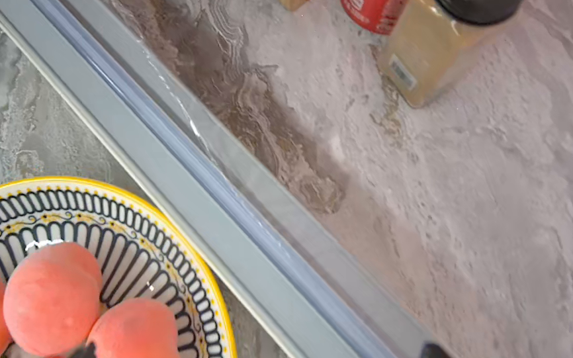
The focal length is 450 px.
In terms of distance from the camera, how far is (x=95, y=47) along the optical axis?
0.23 metres

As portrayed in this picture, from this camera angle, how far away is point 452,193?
0.947 feet

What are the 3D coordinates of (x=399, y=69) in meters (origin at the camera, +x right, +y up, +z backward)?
(0.069, 0.065, -0.276)

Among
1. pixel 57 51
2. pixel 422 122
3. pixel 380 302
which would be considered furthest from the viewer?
pixel 422 122

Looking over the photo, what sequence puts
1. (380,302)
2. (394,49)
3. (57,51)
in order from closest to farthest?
1. (380,302)
2. (57,51)
3. (394,49)

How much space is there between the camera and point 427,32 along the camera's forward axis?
230 millimetres

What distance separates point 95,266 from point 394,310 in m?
0.15

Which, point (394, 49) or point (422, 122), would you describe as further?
point (422, 122)

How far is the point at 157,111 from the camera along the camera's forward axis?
226 mm

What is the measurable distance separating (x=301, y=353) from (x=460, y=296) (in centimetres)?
11.6

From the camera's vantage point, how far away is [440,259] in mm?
280

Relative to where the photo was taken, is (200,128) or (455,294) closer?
(200,128)

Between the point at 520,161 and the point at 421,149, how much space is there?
62 mm

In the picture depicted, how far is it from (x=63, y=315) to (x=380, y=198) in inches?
7.35

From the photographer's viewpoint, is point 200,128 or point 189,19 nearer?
point 200,128

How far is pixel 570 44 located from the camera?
0.31 meters

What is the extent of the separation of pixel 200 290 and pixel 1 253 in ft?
0.41

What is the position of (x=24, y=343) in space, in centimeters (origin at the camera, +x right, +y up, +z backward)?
(-12.7, -7.3, -21.6)

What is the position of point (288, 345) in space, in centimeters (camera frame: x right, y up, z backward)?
(0.0, -6.7, -20.9)

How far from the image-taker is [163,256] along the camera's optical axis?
25.3cm

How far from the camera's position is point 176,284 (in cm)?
25.5

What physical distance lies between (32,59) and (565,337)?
0.33 m

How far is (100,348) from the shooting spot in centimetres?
21.3
